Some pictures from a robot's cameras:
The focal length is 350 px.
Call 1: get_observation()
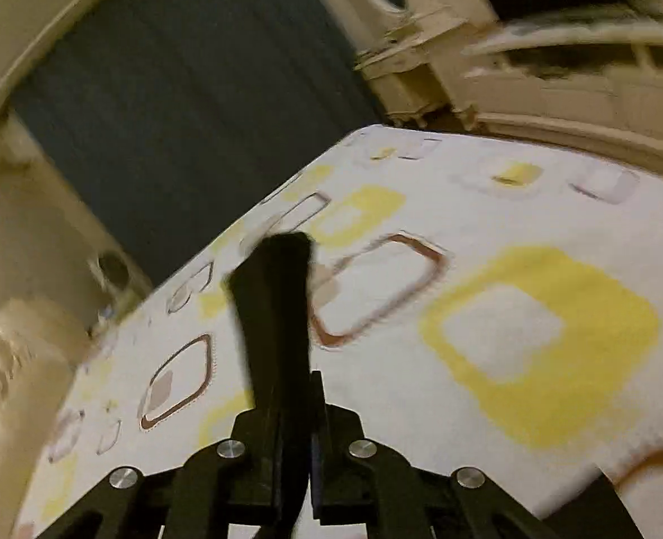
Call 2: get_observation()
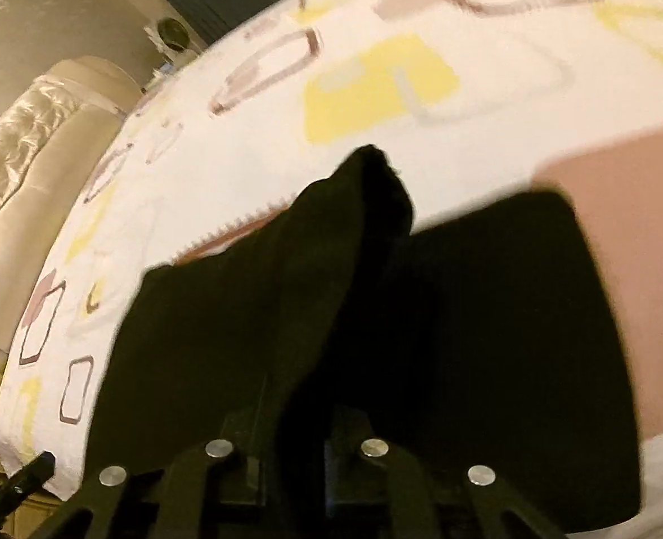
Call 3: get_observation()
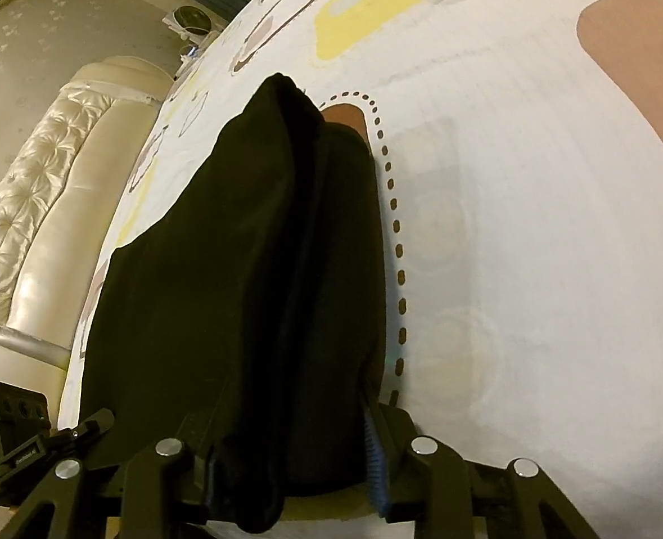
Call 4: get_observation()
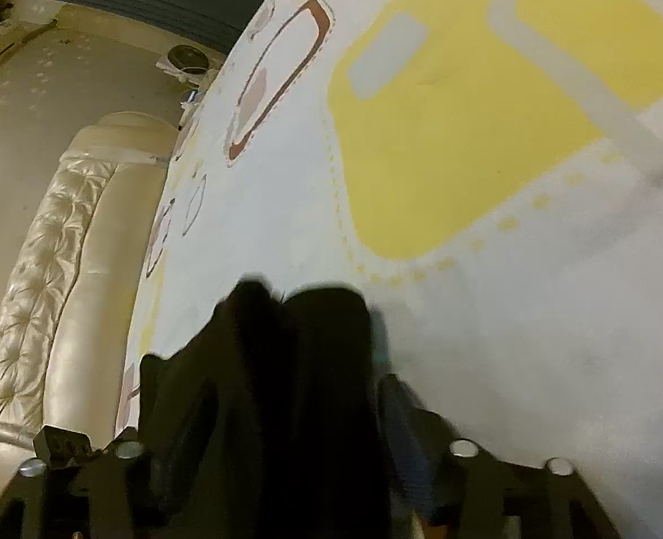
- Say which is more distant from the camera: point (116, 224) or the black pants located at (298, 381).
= point (116, 224)
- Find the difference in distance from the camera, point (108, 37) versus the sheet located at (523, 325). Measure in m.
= 1.94
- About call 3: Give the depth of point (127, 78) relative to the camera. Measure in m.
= 1.35
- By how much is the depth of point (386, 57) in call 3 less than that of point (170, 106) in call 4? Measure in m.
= 1.79
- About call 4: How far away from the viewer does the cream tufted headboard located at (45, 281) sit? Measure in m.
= 0.95
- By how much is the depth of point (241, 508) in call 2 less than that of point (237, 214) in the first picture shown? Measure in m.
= 2.80
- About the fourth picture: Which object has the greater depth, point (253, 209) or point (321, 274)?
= point (253, 209)
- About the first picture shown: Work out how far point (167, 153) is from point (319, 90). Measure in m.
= 1.40
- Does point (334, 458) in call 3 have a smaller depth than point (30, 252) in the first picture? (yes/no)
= Yes.
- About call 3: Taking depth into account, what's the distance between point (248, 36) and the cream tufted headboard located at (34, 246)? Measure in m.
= 0.98
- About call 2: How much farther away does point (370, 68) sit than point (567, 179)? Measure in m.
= 0.19
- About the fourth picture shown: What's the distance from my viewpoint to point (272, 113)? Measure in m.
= 0.35
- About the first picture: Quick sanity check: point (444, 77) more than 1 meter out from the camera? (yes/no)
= Yes.
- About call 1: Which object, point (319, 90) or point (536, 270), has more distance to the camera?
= point (319, 90)
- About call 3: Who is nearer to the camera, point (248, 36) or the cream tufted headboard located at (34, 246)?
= point (248, 36)
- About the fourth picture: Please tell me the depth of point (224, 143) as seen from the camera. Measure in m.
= 0.52
